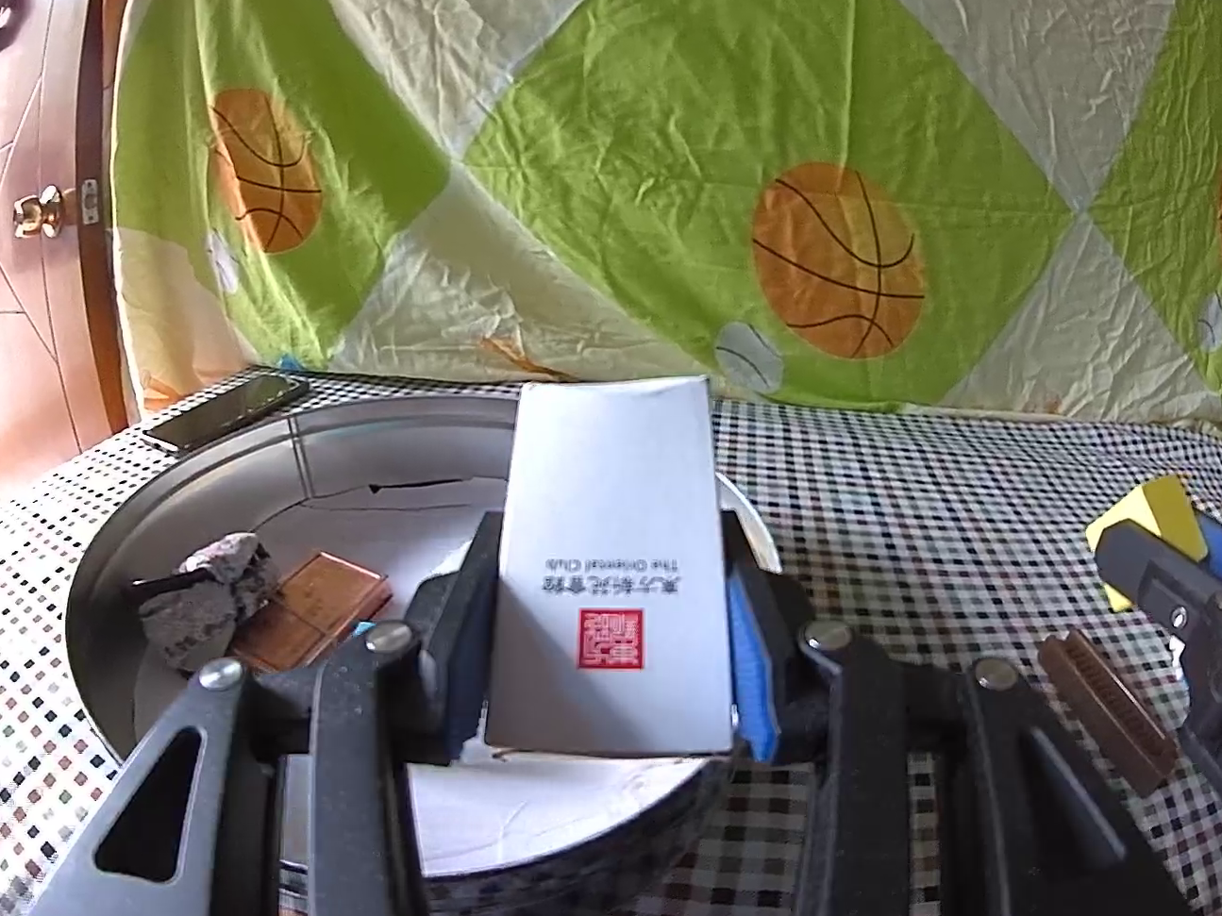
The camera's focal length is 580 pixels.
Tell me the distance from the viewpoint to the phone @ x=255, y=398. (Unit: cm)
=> Its depth is about 44 centimeters.
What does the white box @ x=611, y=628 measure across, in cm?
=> Best guess: 4 centimeters.
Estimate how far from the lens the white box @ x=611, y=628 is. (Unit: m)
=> Close to 0.09 meters.
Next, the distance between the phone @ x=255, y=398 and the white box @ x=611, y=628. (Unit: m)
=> I get 0.47 meters.
